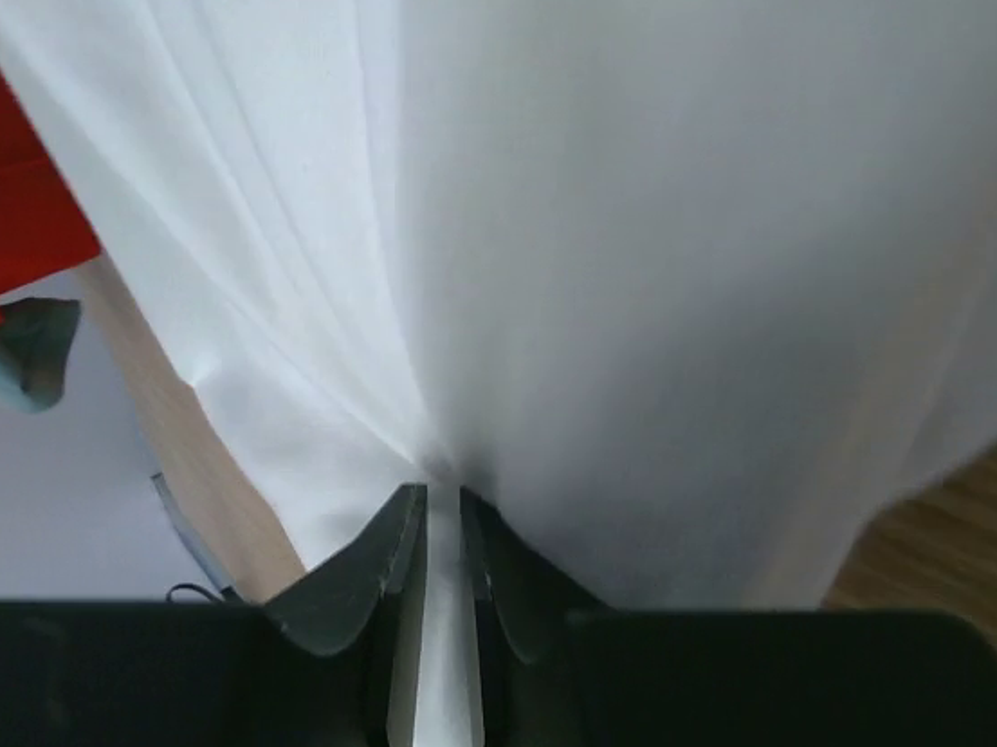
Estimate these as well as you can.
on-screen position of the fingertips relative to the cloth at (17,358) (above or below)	Below
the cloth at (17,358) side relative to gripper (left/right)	Left
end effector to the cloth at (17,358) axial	21.7cm
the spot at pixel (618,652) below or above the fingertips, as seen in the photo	Below
